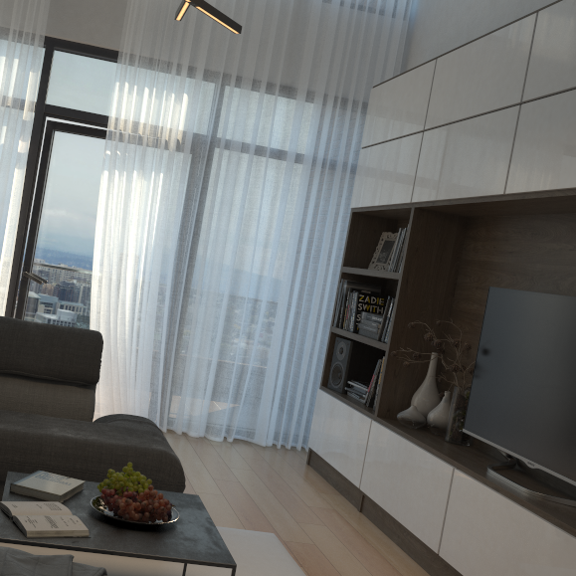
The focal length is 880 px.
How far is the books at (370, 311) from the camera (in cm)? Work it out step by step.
Opposite edges: (370, 293), (370, 337)
True size ≈ 27.2 cm
Size in pixels = 337 - 293 = 44 px
Distance from the camera = focal length × true size / size in pixels = 880 × 27.2 / 44 = 544.0 cm
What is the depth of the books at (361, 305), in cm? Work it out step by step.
Opposite edges: (366, 290), (354, 332)
True size ≈ 27.5 cm
Size in pixels = √((366 - 354)² + (332 - 290)²) = 44 px
Distance from the camera = focal length × true size / size in pixels = 880 × 27.5 / 44 = 550.0 cm
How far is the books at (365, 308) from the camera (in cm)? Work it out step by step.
Opposite edges: (356, 291), (357, 333)
True size ≈ 26.3 cm
Size in pixels = √((357 - 356)² + (333 - 291)²) = 42 px
Distance from the camera = focal length × true size / size in pixels = 880 × 26.3 / 42 = 551.0 cm
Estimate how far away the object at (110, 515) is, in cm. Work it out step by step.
Opposite edges: (90, 503), (179, 517)
True size ≈ 29.5 cm
Size in pixels = √((179 - 90)² + (517 - 503)²) = 90 px
Distance from the camera = focal length × true size / size in pixels = 880 × 29.5 / 90 = 288.4 cm
